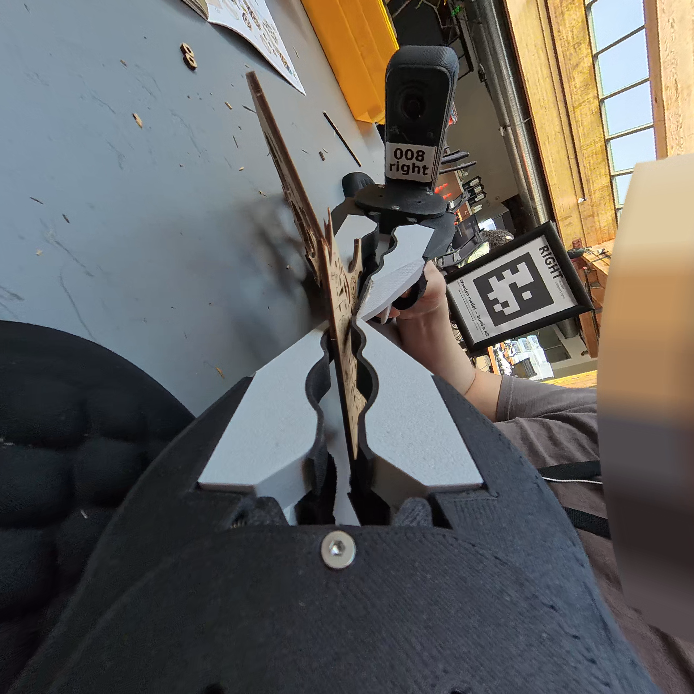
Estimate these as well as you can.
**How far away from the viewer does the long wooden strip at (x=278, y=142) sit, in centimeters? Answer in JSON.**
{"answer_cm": 10.9}

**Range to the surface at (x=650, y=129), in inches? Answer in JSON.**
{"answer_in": 175.2}

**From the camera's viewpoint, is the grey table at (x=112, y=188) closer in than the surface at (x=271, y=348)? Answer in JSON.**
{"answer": true}

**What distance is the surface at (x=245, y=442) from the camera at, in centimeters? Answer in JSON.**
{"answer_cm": 7.4}

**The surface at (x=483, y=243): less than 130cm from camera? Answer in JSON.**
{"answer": false}

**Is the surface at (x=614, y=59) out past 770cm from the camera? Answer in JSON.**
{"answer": false}

